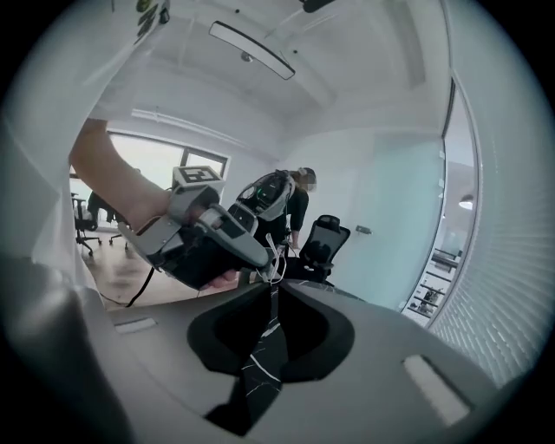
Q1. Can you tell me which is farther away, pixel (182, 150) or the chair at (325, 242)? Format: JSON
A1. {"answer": "pixel (182, 150)"}

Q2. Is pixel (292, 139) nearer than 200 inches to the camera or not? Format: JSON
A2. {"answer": true}

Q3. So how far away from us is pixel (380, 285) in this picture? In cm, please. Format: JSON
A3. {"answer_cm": 123.9}

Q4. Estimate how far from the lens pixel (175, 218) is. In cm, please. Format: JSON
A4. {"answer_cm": 12.1}

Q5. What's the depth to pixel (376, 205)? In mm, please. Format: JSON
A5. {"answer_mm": 1407}

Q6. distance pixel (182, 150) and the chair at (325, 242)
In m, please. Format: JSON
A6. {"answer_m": 3.114}

